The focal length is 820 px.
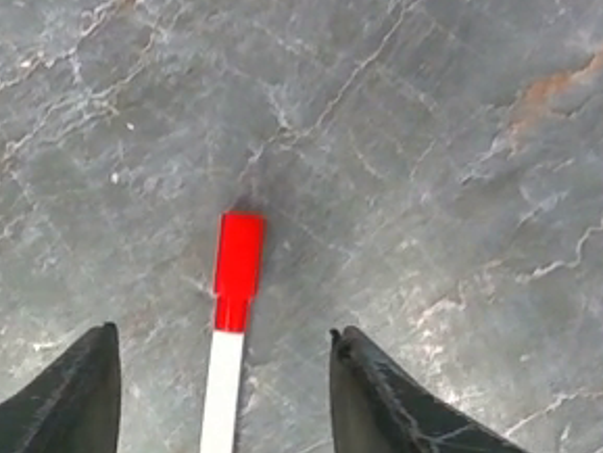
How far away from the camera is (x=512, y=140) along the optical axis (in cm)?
23.9

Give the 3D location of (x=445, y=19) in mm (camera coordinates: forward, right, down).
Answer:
(239, 40, -59)

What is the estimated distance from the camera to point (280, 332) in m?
0.239

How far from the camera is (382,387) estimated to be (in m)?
0.114

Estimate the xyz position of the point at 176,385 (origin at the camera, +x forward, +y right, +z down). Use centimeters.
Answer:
(23.9, -3.7, 4.7)

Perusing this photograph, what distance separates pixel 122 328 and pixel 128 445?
35mm

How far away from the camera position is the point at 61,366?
11.8 cm

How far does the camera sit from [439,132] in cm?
23.9

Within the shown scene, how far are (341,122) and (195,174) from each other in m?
0.045

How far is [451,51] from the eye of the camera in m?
0.239

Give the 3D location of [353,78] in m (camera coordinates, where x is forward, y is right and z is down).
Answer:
(0.239, 0.015, -0.042)

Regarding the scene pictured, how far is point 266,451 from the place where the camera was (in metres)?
0.239

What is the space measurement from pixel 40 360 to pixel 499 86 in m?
0.157

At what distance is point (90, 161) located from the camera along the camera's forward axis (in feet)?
0.783

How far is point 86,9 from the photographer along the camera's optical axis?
239 mm

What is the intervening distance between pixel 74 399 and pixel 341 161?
14.7 centimetres

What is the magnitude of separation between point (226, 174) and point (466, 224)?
71mm

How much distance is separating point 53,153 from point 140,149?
27 millimetres
